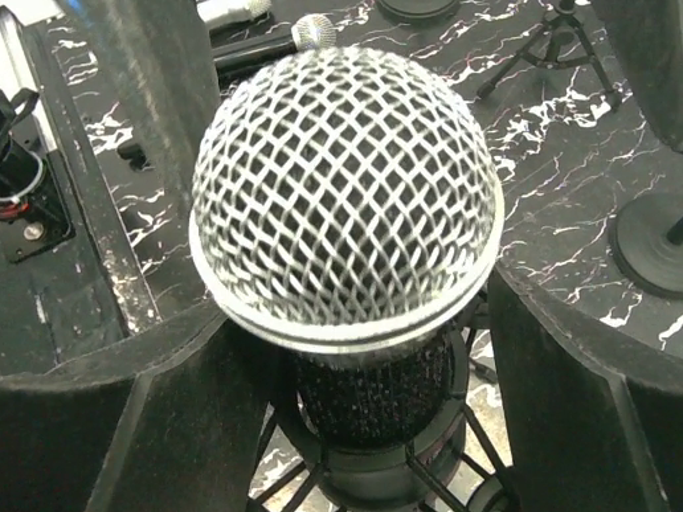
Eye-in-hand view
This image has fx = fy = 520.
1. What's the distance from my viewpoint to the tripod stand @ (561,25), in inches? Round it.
21
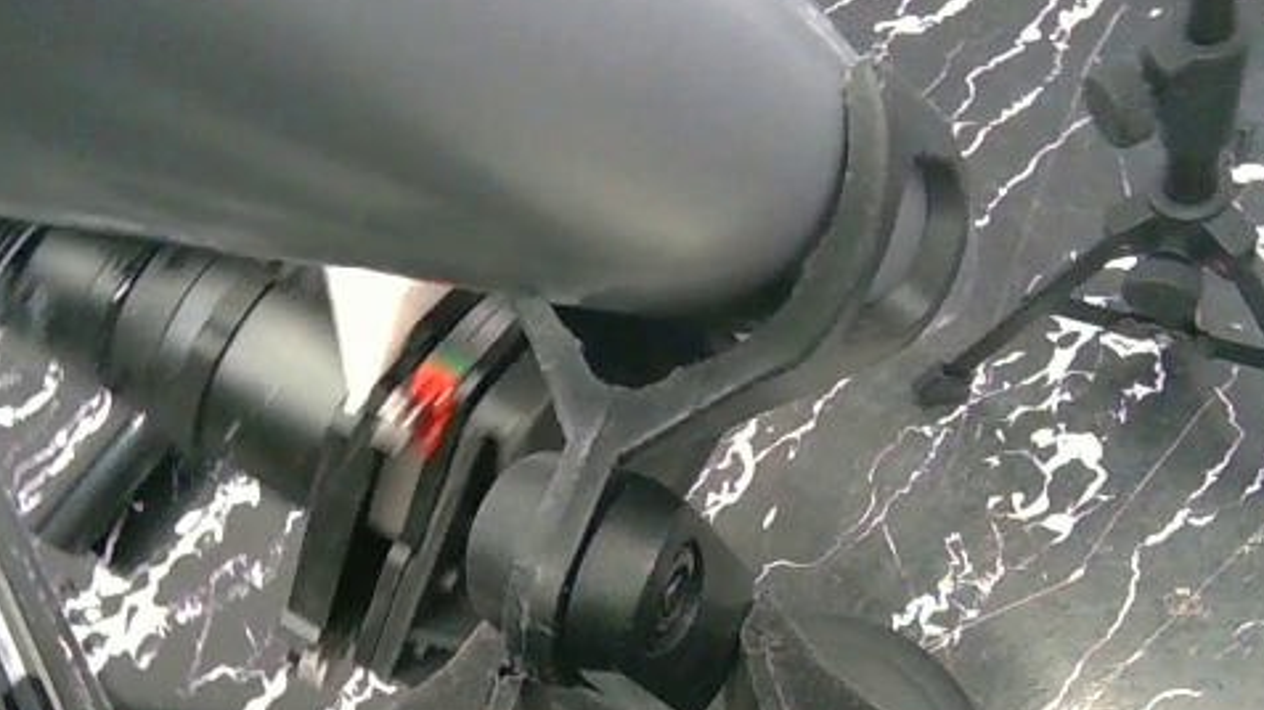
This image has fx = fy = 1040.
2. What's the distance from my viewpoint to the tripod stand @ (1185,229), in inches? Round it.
12
